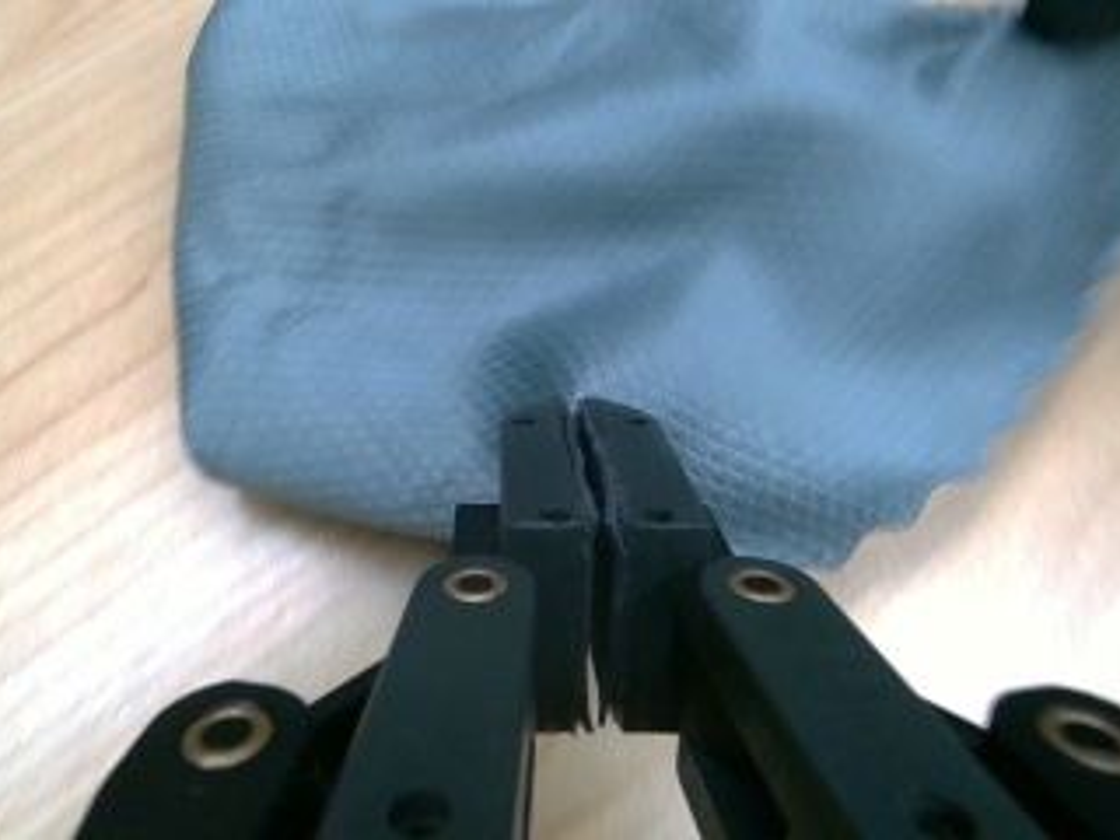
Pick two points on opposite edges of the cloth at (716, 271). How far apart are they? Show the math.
Real size ≈ 18.3 cm
Opposite edges: (181, 230), (1085, 300)
Size in pixels = √((1085 - 181)² + (300 - 230)²) = 907 px
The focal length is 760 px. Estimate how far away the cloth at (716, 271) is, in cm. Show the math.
Depth = focal length × real size / size in pixels = 760 × 18.3 / 907 = 15.3 cm
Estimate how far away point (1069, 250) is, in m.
0.160
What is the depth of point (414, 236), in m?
0.143
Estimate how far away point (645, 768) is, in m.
0.121
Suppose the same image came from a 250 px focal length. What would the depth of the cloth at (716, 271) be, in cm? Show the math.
Depth = focal length × real size / size in pixels = 250 × 18.3 / 907 = 5.0 cm
